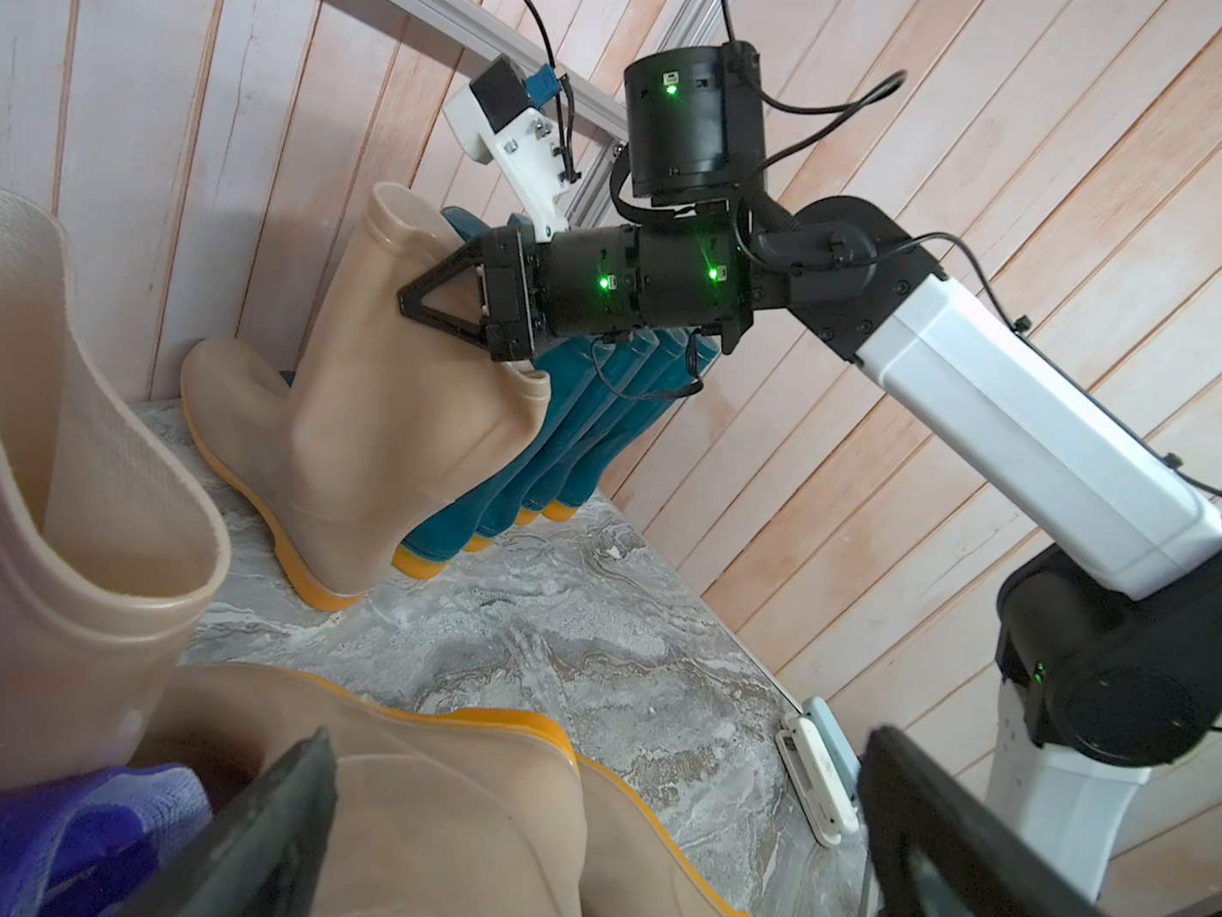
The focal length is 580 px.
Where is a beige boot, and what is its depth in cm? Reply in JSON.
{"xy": [57, 667], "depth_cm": 13.3}
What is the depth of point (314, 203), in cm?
51.1
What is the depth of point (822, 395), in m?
0.71
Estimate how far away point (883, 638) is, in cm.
72.4
